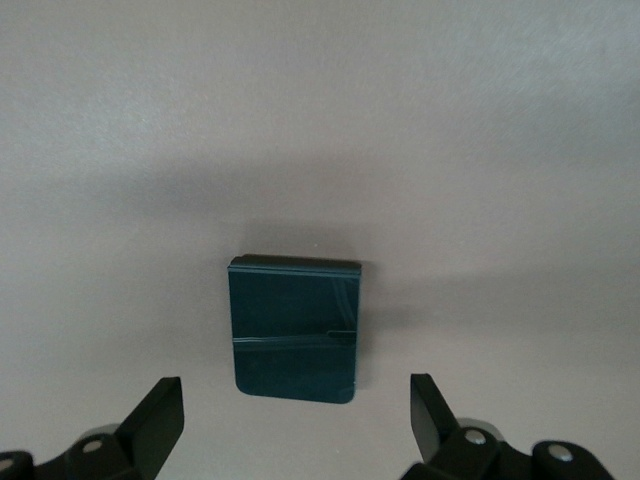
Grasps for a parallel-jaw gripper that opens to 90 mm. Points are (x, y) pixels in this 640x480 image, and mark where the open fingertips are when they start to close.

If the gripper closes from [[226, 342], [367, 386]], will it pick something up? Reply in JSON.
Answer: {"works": true}

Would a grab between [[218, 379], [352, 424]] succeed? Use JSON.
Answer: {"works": false, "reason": "slips"}

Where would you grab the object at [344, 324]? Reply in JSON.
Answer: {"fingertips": [[222, 318], [376, 329]]}

